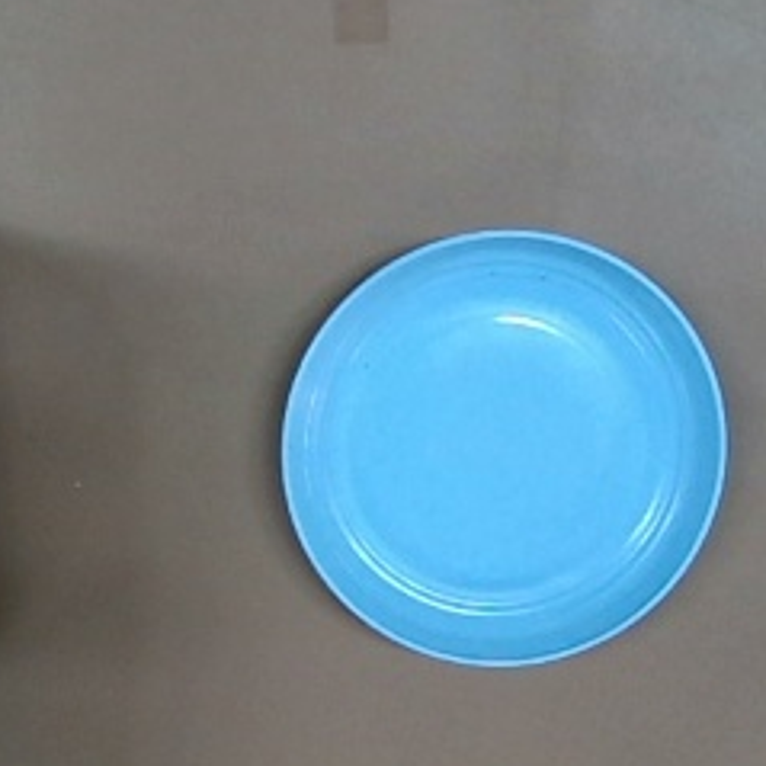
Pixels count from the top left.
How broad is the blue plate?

Best guess: 20.0 cm.

